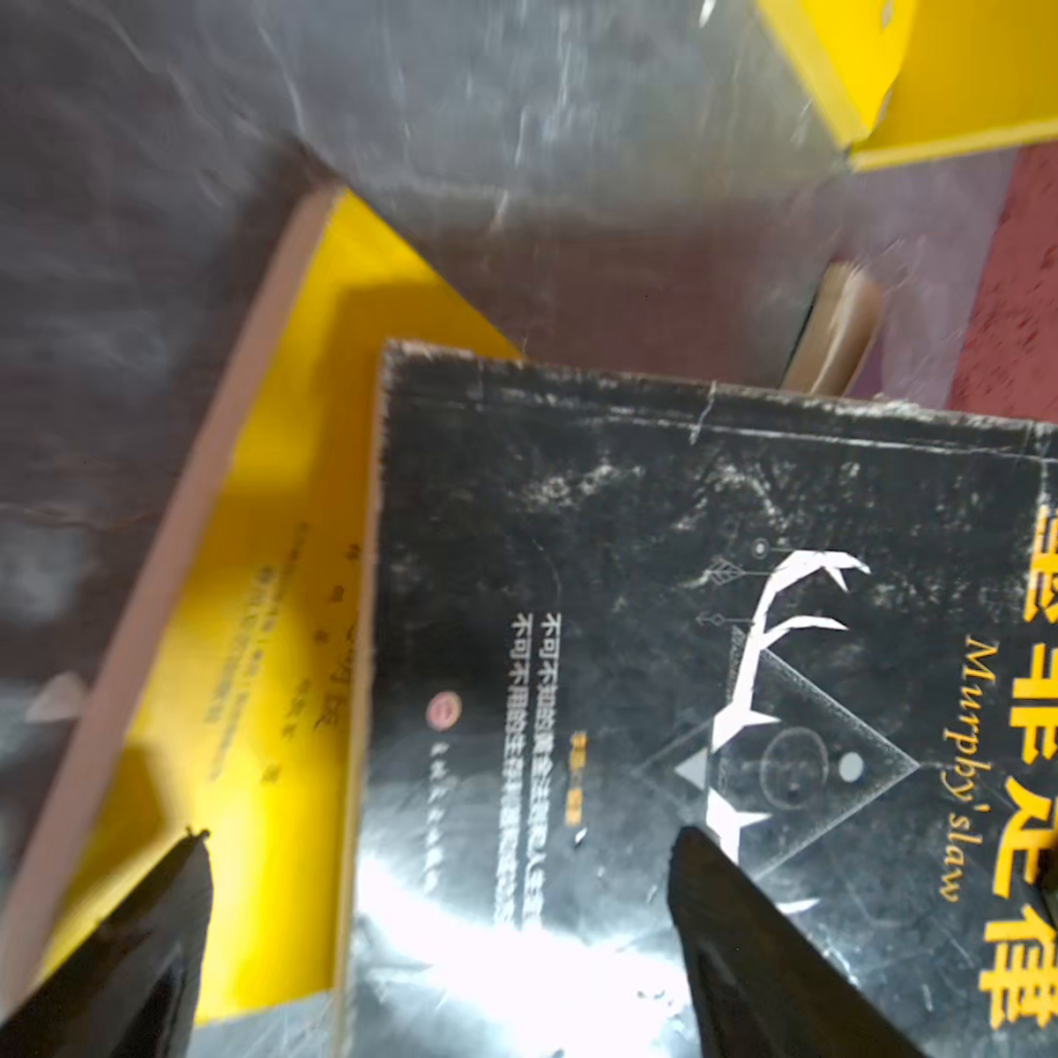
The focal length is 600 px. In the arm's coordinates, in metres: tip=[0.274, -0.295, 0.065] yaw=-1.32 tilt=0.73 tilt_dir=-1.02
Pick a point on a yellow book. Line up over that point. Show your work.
Yellow book: at (210, 740)
Going straight down, the gripper lands at: (381, 817)
Offset right in the image ≈ -0.021 m
Offset up in the image ≈ 0.014 m
Image right, in the arm's axes = (cos(yaw), sin(yaw)) = (cos(-1.32), sin(-1.32)) = (0.248, -0.969)
Image up, in the arm's axes = (-sin(yaw), cos(yaw)) = (0.969, 0.248)
Move = offset right × image right + offset up × image up = -0.021 × (0.248, -0.969) + 0.014 × (0.969, 0.248) = (0.008, 0.024) m
New position = tip + move = (0.274, -0.295) + (0.008, 0.024) = (0.282, -0.271) m
Distance to move = √(0.008² + 0.024²) = 0.025 m
Lined up before the move (within 0.02 m)? 0.025 ≥ 0.02, so no
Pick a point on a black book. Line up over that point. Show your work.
Black book: at (868, 637)
Going straight down, the gripper lands at: (381, 817)
Offset right in the image ≈ 0.100 m
Offset up in the image ≈ 0.018 m
Image right, in the arm's axes = (cos(yaw), sin(yaw)) = (cos(-1.32), sin(-1.32)) = (0.248, -0.969)
Image up, in the arm's axes = (-sin(yaw), cos(yaw)) = (0.969, 0.248)
Move = offset right × image right + offset up × image up = 0.100 × (0.248, -0.969) + 0.018 × (0.969, 0.248) = (0.042, -0.092) m
New position = tip + move = (0.274, -0.295) + (0.042, -0.092) = (0.316, -0.387) m
Distance to move = √(0.042² + (-0.092)²) = 0.101 m
Lined up before the move (within 0.02 m)? 0.101 ≥ 0.02, so no
